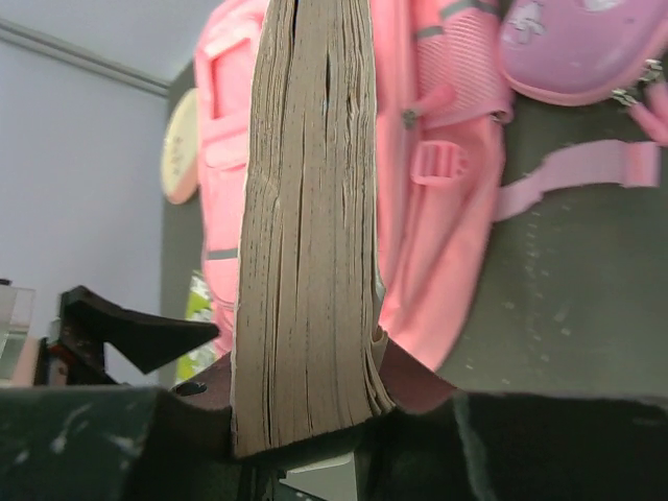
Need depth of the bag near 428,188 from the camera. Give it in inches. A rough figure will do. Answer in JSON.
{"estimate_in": 12}
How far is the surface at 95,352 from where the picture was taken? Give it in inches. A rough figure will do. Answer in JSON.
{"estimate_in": 12}
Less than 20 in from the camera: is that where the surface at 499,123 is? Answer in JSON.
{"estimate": true}
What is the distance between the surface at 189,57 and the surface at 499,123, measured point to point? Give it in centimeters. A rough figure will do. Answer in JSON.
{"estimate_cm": 74}
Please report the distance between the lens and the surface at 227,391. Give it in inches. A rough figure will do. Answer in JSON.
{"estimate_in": 3}
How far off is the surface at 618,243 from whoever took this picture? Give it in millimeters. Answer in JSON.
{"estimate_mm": 247}
